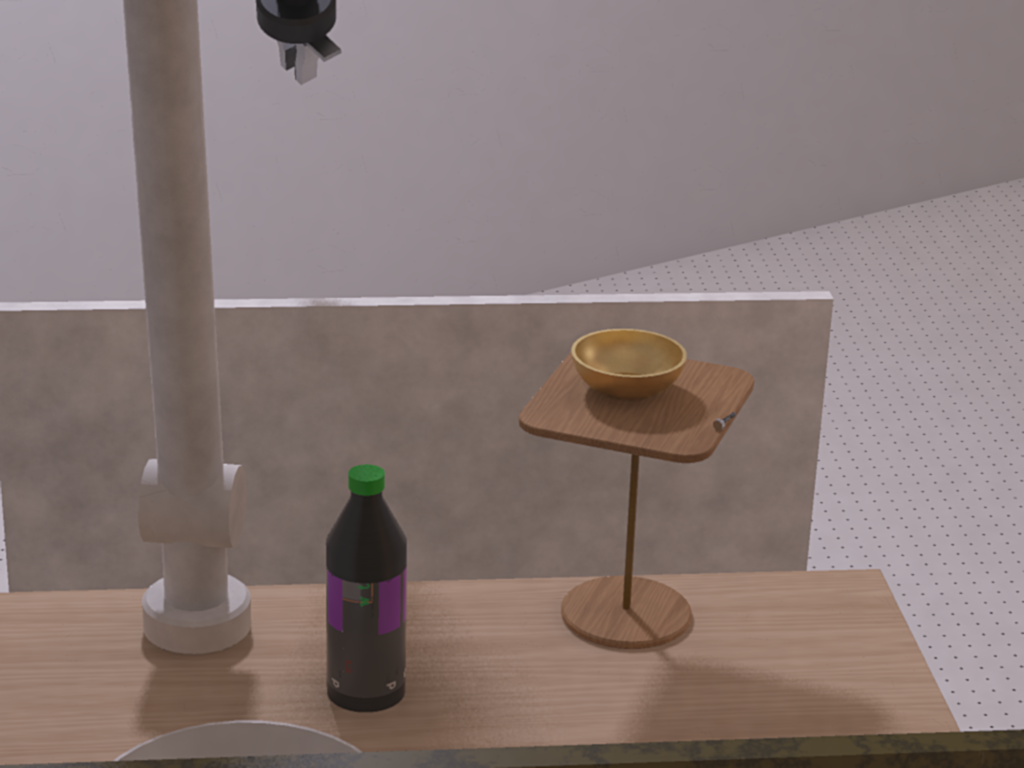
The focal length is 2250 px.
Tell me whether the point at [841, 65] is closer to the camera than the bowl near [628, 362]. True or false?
False.
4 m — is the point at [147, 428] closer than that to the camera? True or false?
True.
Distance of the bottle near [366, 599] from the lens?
1.85 m.
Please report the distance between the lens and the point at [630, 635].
2.00 m.
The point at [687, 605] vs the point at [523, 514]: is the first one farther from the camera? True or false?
False.
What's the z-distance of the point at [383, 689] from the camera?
1.89 m.
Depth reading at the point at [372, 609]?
1.85 m.
